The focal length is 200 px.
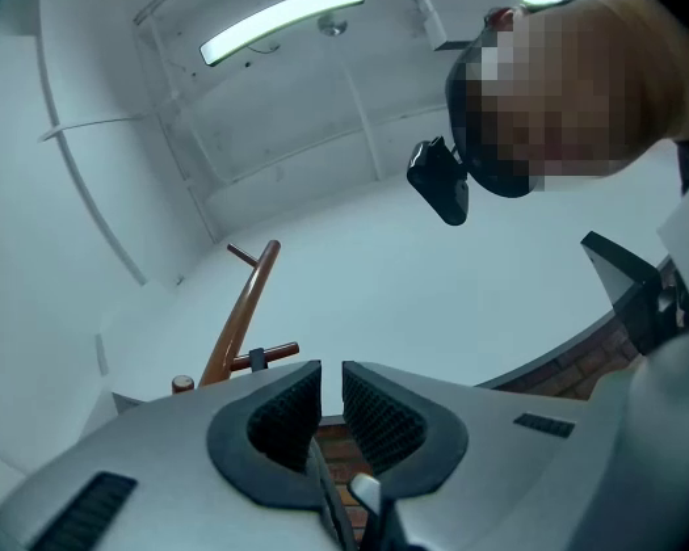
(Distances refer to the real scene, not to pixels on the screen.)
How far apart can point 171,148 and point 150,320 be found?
160.9 centimetres

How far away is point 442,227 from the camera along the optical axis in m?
0.792

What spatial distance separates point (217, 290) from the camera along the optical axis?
1.001 m

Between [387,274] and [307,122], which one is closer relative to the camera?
[387,274]

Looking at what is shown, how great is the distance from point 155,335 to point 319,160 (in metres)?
1.741

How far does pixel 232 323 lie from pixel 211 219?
2009mm

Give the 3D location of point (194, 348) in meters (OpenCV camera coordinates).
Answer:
(-0.611, 0.309, 0.672)

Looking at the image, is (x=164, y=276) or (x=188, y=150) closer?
(x=164, y=276)

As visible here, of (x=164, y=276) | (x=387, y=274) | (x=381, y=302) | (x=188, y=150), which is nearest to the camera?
(x=381, y=302)

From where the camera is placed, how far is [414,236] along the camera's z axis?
2.660 ft

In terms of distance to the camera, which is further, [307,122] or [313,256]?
[307,122]

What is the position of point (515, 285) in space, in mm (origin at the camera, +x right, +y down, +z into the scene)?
(480, 32, 468)

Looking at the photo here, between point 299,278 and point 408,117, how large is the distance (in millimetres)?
1611

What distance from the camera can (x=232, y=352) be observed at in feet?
0.723

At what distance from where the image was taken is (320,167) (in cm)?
156.6

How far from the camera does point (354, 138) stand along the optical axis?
4.729ft

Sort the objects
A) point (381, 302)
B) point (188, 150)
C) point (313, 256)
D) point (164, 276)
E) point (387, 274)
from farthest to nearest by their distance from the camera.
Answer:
point (188, 150), point (164, 276), point (313, 256), point (387, 274), point (381, 302)

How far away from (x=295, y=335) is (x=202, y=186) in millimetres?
1931

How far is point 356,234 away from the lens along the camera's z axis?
98.6cm

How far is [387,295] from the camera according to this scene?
608mm

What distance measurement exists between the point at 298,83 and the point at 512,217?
1.800 m

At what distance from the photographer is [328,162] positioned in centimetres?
154.3

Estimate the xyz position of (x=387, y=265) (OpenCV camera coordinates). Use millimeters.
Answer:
(159, -36, 720)
